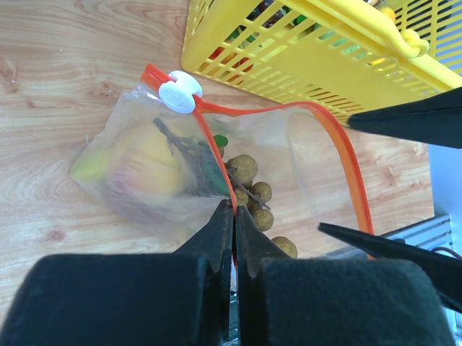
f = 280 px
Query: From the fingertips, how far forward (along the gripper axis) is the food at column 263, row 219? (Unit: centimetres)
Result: 5.5 centimetres
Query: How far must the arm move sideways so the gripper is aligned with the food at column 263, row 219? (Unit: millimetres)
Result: 26 millimetres to the right
